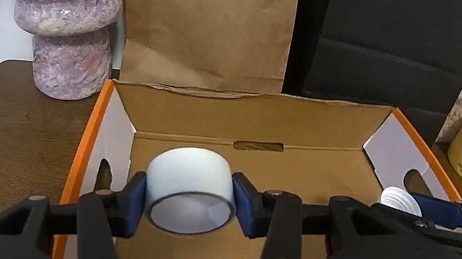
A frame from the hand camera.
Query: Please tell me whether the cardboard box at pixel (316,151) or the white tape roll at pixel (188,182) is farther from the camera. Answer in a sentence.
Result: The cardboard box is the more distant one.
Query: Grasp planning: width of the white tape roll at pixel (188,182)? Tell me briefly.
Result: Somewhere near 0.038 m.
